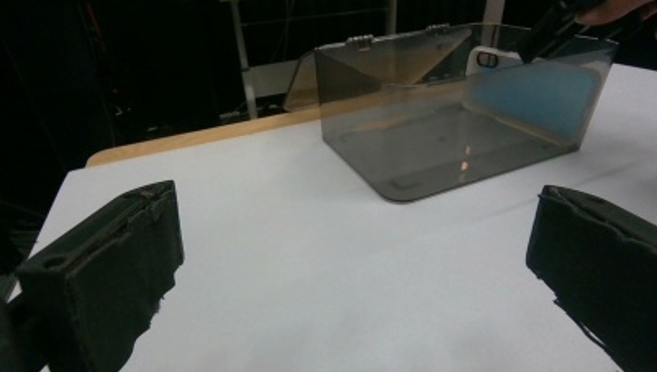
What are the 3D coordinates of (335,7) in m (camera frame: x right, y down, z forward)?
(0.033, -0.919, 1.820)

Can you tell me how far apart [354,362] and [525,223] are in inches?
6.67

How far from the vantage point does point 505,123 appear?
0.957ft

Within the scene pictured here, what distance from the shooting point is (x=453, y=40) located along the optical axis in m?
0.431

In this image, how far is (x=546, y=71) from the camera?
28.0 cm

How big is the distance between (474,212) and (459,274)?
0.233 ft

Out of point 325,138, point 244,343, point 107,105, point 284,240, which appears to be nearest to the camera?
point 244,343

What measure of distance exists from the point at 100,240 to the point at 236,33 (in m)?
1.677

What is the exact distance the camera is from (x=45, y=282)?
54mm

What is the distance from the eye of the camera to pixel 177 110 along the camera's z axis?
5.616ft

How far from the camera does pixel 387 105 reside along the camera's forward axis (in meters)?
0.254

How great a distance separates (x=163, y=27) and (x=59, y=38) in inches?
17.91

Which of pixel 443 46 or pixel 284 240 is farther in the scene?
pixel 443 46

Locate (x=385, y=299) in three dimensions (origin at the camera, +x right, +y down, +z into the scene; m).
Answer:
(0.034, 0.068, 0.214)

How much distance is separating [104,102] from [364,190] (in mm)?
1306

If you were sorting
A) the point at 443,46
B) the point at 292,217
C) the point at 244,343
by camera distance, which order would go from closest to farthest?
the point at 244,343
the point at 292,217
the point at 443,46

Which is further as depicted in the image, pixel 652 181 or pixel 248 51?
pixel 248 51

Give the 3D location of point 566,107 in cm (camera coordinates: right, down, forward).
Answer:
(20.7, -6.9, 31.1)

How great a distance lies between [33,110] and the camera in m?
1.078

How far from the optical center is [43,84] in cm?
111.0

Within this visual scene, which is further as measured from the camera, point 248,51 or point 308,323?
point 248,51

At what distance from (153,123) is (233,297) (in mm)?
1847

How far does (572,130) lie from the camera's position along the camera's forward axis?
33.3 cm
